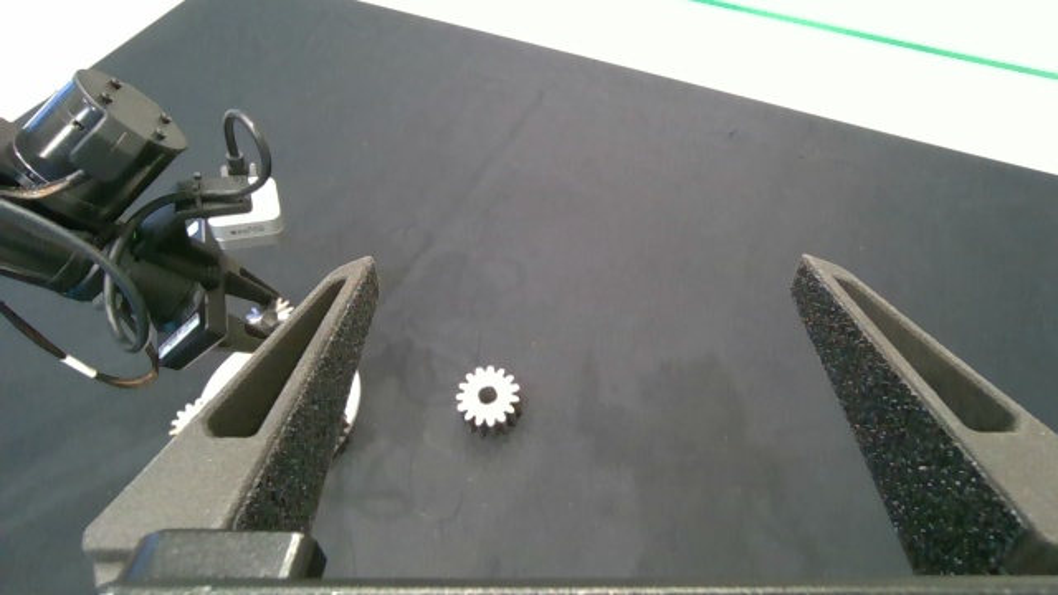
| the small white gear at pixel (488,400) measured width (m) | 0.050 |
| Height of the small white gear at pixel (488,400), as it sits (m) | 0.026 |
